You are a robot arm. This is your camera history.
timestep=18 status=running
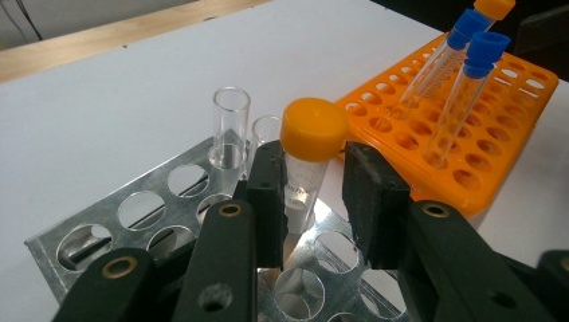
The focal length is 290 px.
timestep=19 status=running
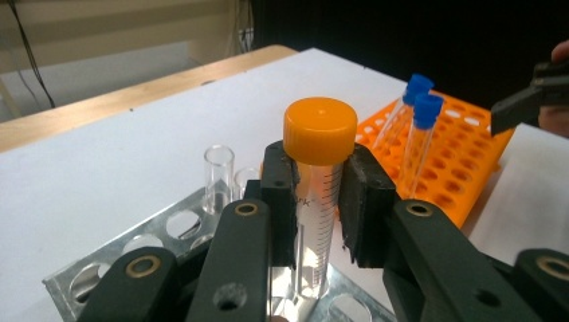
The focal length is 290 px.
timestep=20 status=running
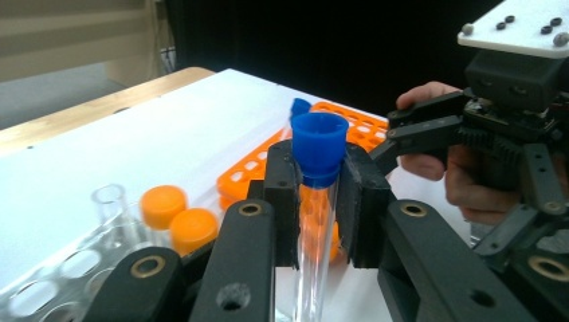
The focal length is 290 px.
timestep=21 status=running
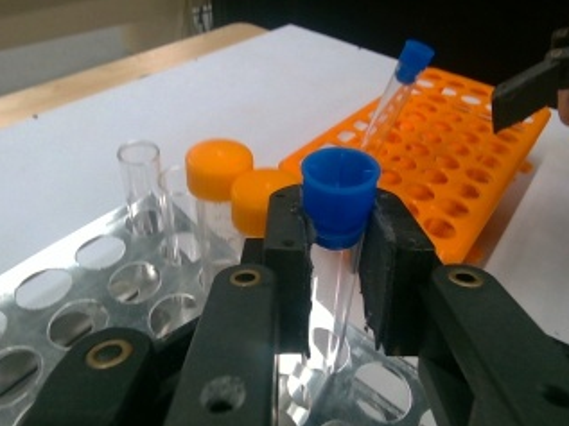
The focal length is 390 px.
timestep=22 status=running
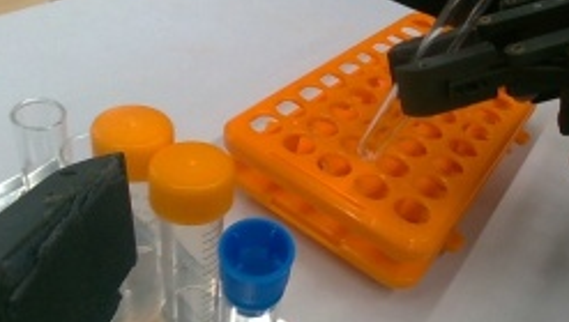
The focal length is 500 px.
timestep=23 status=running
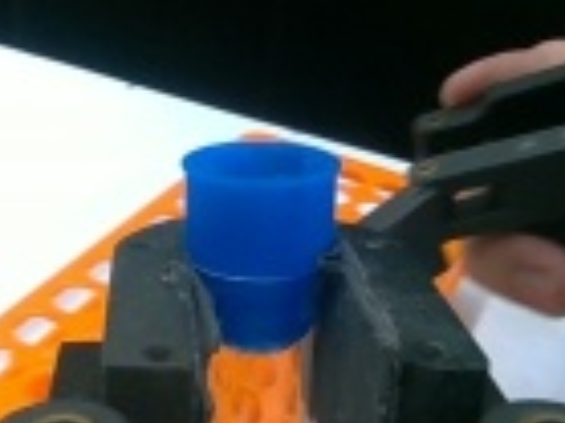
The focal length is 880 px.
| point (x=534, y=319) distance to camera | 42.6 cm |
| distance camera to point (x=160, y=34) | 129.9 cm |
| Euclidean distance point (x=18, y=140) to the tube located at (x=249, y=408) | 45.0 cm |
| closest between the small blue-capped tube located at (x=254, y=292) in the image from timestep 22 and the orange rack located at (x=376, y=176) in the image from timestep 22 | the small blue-capped tube |
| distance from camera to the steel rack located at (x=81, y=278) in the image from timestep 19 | 13.2 cm |
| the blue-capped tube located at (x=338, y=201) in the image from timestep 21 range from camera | 8.2 cm |
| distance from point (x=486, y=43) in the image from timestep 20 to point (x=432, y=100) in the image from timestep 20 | 5.9 cm |
